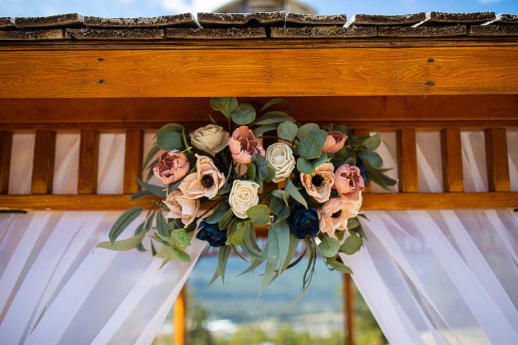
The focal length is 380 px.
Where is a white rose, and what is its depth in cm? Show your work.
Location: (280, 160)
Endpoints: (277, 142), (283, 180)
Size in pixels = √((283 − 277)² + (180 − 142)²) = 38 px
True size ≈ 7.1 cm
Depth = focal length × true size ÷ size in pixels = 380 × 7.1 ÷ 38 = 71.0 cm
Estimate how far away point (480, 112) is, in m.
0.883
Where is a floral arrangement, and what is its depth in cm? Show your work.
Location: (244, 196)
Endpoints: (132, 198), (394, 182)
Size in pixels = √((394 − 132)² + (198 − 182)²) = 262 px
True size ≈ 50.5 cm
Depth = focal length × true size ÷ size in pixels = 380 × 50.5 ÷ 262 = 73.2 cm
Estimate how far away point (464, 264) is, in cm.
80.6
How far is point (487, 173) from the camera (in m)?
0.894
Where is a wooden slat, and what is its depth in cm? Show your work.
Location: (133, 160)
Endpoints: (130, 193), (135, 130)
Size in pixels = √((135 − 130)² + (193 − 130)²) = 63 px
True size ≈ 14.4 cm
Depth = focal length × true size ÷ size in pixels = 380 × 14.4 ÷ 63 = 86.9 cm
